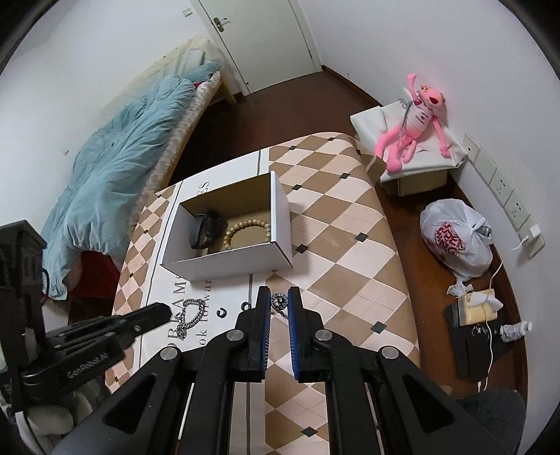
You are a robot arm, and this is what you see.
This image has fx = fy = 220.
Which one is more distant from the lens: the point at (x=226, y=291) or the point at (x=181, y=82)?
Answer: the point at (x=181, y=82)
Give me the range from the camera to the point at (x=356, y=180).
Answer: around 32.4 cm
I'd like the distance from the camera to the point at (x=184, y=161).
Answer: around 160.7 cm
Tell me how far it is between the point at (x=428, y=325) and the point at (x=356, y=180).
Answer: around 52.9 cm
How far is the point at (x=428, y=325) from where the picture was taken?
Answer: around 50.7 cm
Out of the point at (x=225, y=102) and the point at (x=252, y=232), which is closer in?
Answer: the point at (x=252, y=232)
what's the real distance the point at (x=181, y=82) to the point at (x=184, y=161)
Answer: around 67.9 cm
